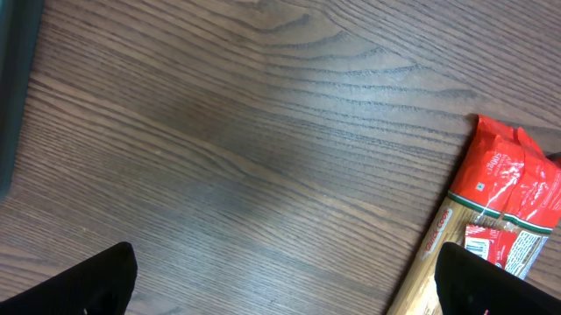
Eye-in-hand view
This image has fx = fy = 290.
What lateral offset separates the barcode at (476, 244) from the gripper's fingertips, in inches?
Right by 5.8 inches
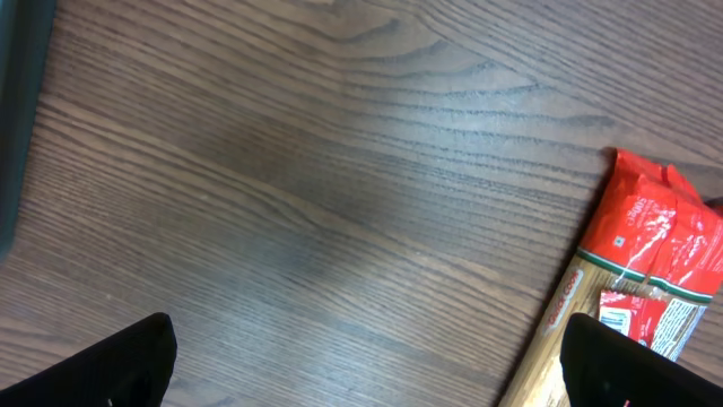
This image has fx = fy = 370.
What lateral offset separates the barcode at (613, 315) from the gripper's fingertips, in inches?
Right by 5.8 inches
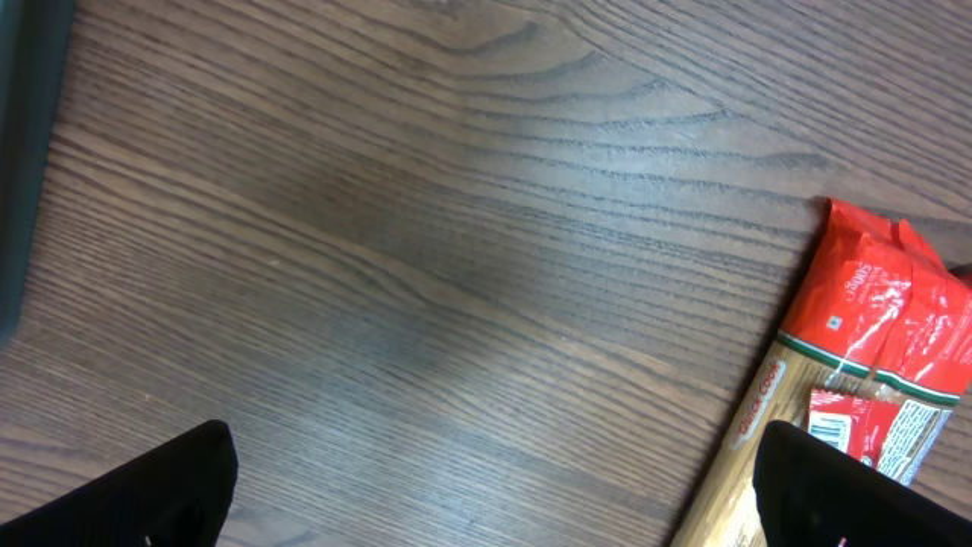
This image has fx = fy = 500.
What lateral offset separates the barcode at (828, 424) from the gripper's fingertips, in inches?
Right by 5.9 inches
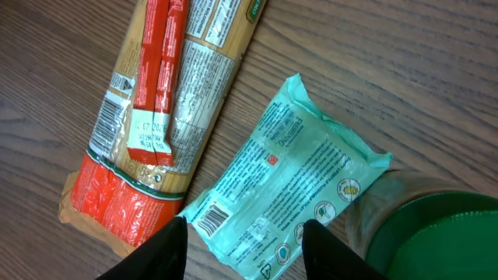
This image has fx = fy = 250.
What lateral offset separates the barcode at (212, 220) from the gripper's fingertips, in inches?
Left by 0.9 inches
